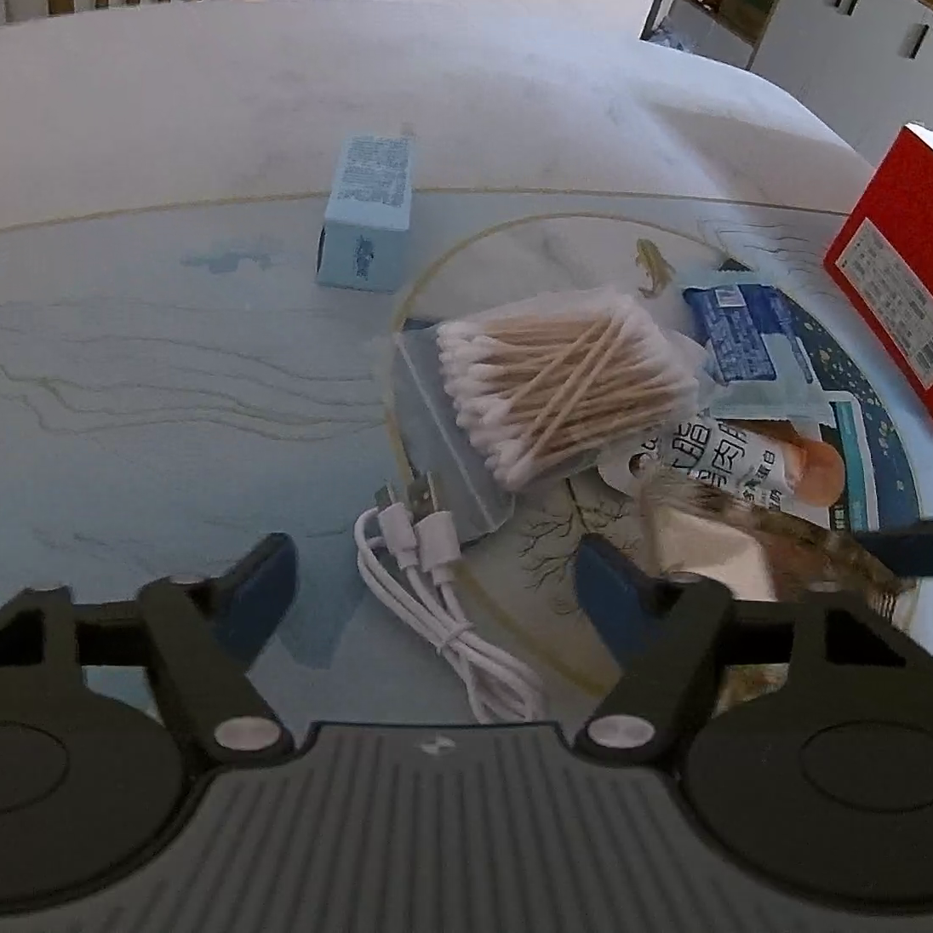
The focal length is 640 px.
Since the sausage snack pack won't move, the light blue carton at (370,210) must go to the right in the image to meet it.
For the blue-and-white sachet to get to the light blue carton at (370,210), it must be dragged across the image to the left.
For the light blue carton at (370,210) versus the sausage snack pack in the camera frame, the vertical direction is up.
